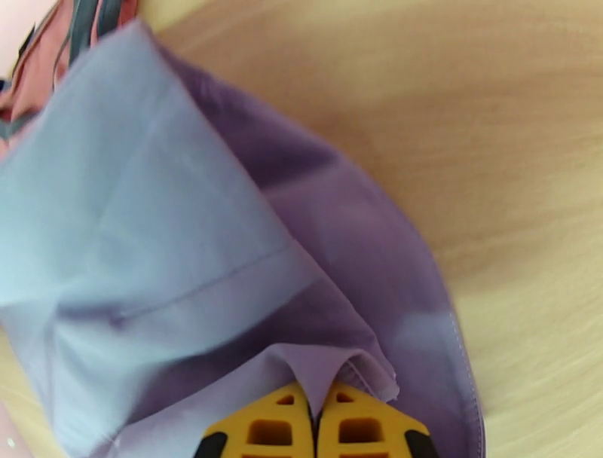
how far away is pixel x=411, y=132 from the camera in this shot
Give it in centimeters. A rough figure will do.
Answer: 11 centimeters.
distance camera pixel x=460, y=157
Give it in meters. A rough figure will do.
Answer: 0.11 meters.
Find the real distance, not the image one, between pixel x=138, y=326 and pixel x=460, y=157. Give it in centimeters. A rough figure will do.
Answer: 16 centimeters.
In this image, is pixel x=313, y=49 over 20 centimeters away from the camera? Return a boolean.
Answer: False
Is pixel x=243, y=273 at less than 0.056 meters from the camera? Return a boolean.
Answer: False
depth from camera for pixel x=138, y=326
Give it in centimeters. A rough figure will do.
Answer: 13 centimeters.
